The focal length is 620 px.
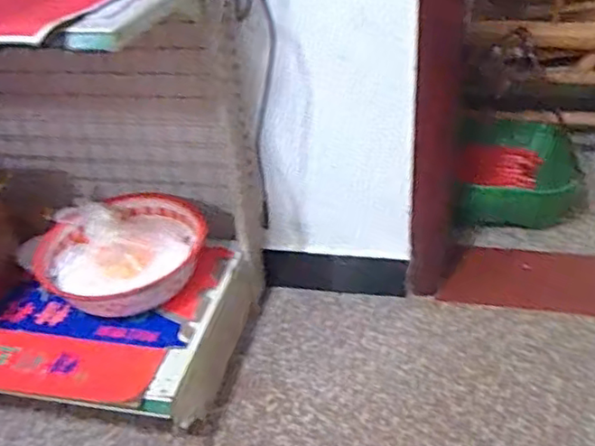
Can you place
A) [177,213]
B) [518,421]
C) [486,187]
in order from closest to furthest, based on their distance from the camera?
1. [518,421]
2. [177,213]
3. [486,187]

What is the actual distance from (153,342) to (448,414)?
58.5cm

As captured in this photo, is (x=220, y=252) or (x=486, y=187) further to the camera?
(x=486, y=187)

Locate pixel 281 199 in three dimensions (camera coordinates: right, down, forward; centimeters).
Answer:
(-3.6, -5.4, 138.4)

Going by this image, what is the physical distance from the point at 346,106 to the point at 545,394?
2.262 ft

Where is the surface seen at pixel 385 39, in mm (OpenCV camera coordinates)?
(168, -349, 1173)

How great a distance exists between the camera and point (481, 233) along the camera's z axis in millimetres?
1619

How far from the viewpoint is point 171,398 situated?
1.086 meters

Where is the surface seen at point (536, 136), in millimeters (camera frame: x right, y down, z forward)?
(660, -238, 1707)

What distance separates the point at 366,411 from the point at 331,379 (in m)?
0.114

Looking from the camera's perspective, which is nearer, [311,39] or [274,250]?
[311,39]

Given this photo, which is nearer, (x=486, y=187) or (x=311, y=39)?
(x=311, y=39)

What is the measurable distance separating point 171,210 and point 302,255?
32.8 cm

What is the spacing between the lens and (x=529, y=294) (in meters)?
1.524

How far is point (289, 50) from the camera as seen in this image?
3.862ft

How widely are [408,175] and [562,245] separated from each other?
1.610 feet

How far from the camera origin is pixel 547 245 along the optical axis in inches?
60.94

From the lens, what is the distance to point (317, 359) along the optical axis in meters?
1.351

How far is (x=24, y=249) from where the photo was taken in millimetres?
1411

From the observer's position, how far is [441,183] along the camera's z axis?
134.6cm

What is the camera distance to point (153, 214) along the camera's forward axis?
1411 millimetres

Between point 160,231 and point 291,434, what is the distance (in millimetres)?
510

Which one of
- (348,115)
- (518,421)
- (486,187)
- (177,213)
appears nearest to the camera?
(518,421)
